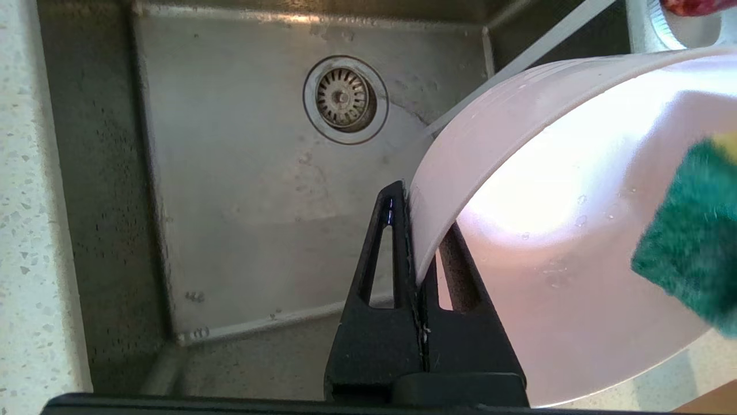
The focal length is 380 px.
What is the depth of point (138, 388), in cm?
30.2
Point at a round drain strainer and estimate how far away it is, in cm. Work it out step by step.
Pixel: (346, 107)
Edge pixels: (345, 56), (345, 143)
Span in pixels = 143 − 56 = 87 px
True span ≈ 11.8 cm
Distance from the camera = focal length × true span ÷ span in pixels = 380 × 11.8 ÷ 87 = 51.5 cm
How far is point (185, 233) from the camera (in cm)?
42.4
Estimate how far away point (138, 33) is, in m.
0.409
